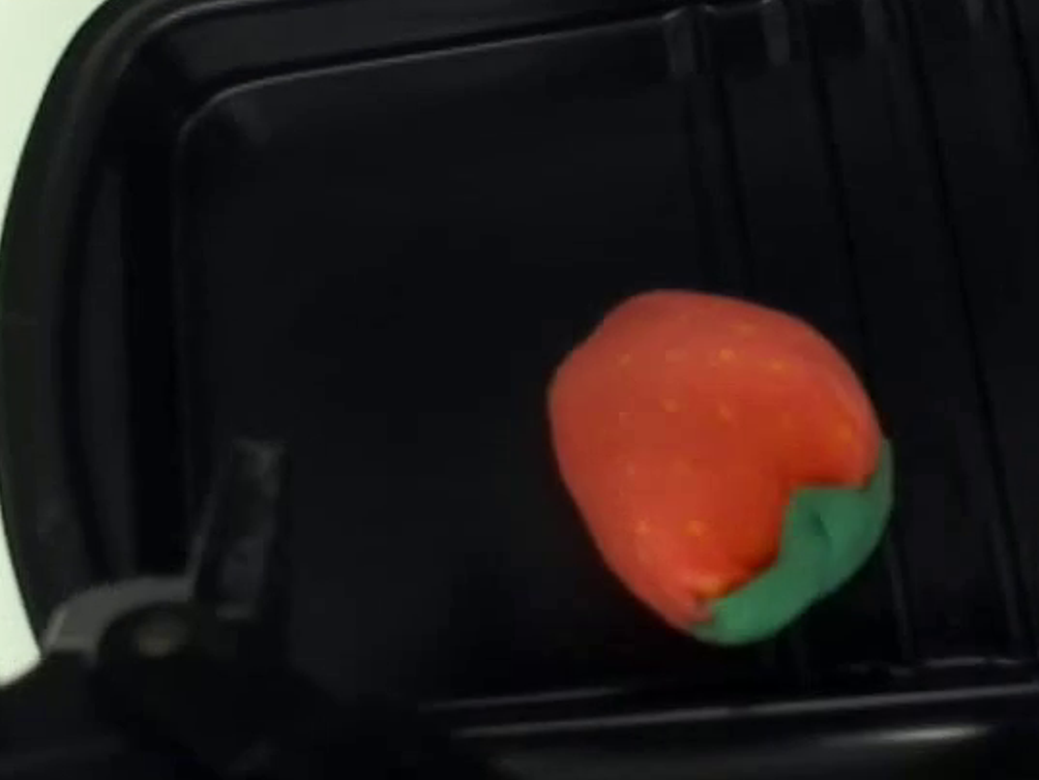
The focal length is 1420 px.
Prompt: Compare the black tray with the strawberry plush toy: which one is closer to the camera? Use a full sentence.
Response: Of the black tray and the strawberry plush toy, the camera is closer to the strawberry plush toy.

Prompt: Judging by the image, how wide do you think the strawberry plush toy is (millimeters)? Use a full sentence.
Response: The strawberry plush toy is approximately 46 mm in width.

